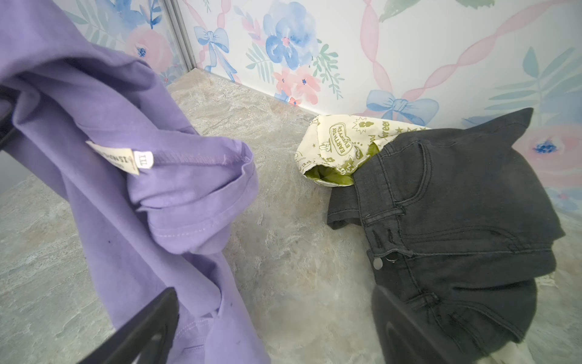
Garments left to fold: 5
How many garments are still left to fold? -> 5 garments
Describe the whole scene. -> A purple garment is bunched up on the left, with its label showing near a fold. Dark denim clothing and a cream and green printed item lie on a grey marbled surface. Behind them is a pale wall decorated with flowers, ribbons and bows.
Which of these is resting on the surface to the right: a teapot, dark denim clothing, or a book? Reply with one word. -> Clothing
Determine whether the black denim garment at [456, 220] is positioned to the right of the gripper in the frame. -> Yes.
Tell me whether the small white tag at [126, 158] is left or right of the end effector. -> Left.
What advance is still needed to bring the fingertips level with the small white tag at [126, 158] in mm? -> ~53 millimeters.
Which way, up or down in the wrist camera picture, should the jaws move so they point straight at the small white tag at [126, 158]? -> Up.
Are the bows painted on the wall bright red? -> No, they are blue.
